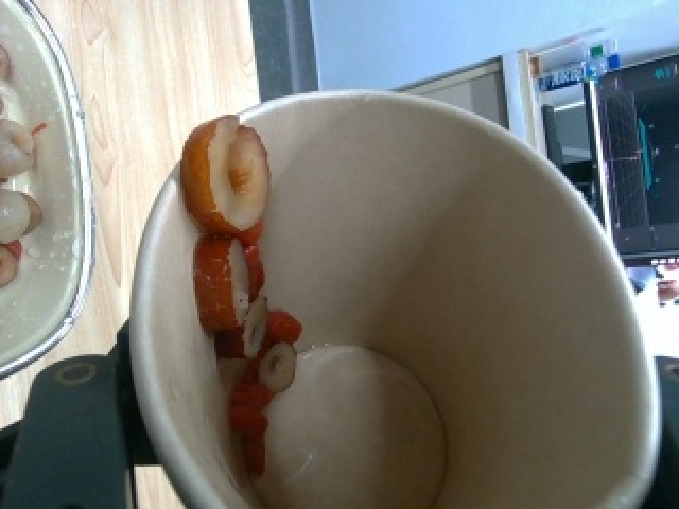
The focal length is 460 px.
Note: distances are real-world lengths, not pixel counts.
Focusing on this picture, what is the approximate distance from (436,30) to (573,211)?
1491 mm

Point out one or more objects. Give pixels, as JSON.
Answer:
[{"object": "paper cup", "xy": [414, 306]}]

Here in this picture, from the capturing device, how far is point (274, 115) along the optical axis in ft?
0.290

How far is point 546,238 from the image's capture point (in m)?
0.086

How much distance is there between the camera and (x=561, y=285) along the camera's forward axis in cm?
8.4

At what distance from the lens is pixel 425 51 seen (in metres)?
1.418

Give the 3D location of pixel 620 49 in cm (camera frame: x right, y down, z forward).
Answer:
(78.0, -57.1, 132.7)

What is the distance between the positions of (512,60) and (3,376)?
4.676 ft

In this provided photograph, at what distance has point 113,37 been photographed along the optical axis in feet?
1.077

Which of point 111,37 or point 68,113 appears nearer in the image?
point 68,113

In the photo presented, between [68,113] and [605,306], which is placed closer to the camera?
[605,306]

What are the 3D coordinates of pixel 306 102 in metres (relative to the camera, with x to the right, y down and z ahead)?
(-0.007, -0.030, 0.090)

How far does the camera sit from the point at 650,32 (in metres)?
1.251

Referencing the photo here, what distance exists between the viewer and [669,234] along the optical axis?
150.6cm

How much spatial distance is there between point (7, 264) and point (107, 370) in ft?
0.407

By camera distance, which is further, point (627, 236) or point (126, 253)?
point (627, 236)

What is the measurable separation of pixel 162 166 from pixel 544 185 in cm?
33.1

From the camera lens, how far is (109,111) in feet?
1.049
